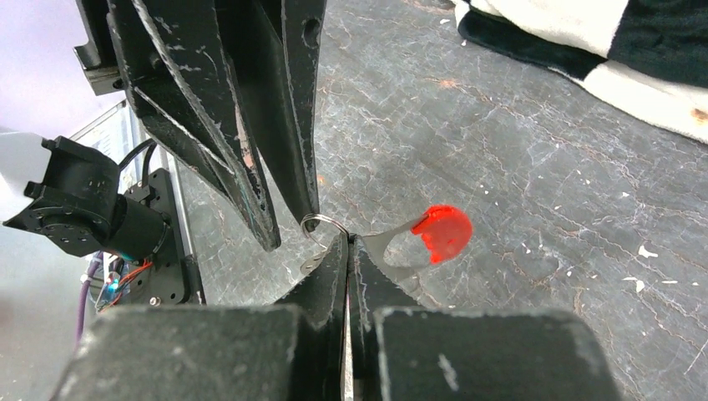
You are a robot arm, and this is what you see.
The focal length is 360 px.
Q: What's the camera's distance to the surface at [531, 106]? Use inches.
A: approximately 13.1 inches
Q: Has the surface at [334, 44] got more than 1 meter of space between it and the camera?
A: no
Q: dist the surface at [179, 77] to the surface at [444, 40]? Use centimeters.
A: approximately 36.8 centimeters
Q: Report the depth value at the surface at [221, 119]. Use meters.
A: approximately 0.117 meters
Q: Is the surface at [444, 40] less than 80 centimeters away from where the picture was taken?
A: yes
